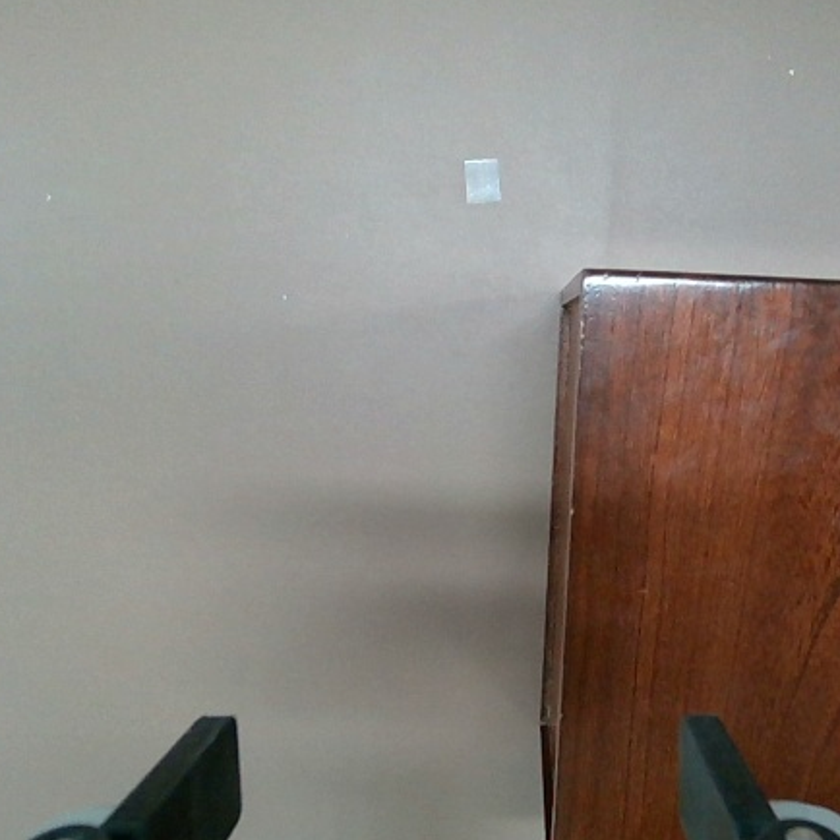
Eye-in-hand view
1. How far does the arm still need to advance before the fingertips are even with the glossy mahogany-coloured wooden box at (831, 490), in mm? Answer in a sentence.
To be level with the glossy mahogany-coloured wooden box at (831, 490), the gripper must still advance 193 mm.
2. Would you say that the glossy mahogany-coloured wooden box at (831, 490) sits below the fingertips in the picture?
No.
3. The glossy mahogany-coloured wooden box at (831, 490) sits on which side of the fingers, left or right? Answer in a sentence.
Aligning the TCP with the glossy mahogany-coloured wooden box at (831, 490) requires a shift to the right.
